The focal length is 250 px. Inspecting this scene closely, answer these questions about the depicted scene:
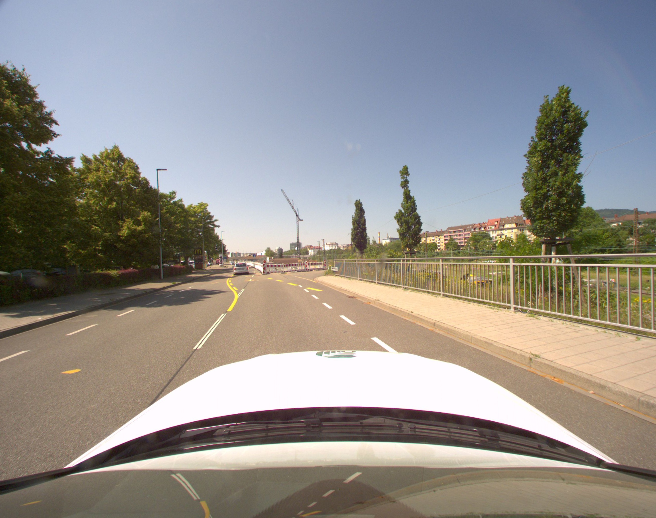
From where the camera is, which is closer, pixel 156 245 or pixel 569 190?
pixel 569 190

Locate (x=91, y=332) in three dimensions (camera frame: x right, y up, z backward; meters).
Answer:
(-5.82, -1.78, -5.92)

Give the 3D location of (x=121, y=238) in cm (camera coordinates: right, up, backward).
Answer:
(-1668, 152, -1937)

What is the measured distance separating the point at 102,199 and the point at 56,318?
17.7 m

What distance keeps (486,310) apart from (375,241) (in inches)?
1071

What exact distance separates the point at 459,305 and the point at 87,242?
17.8 m

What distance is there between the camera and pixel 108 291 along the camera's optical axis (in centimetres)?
1369

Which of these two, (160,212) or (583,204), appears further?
(160,212)

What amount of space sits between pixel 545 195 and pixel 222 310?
9717 mm

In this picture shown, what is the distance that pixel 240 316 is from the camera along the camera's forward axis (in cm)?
682

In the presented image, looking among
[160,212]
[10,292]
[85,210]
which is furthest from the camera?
[160,212]

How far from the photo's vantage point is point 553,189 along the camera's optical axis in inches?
251

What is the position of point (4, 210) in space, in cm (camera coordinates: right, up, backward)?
(-1215, 171, -909)

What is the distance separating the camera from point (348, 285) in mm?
12800

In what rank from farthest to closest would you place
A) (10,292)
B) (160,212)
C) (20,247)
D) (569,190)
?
1. (160,212)
2. (20,247)
3. (10,292)
4. (569,190)

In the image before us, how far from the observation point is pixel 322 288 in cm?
1253

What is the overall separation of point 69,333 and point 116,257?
18.0 metres

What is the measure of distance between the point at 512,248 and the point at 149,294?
16.3 metres

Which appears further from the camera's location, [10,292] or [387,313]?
[10,292]

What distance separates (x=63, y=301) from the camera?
33.2 ft

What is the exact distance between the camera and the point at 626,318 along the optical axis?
485 cm

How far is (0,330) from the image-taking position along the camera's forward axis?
19.2 feet

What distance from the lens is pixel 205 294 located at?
1169 cm
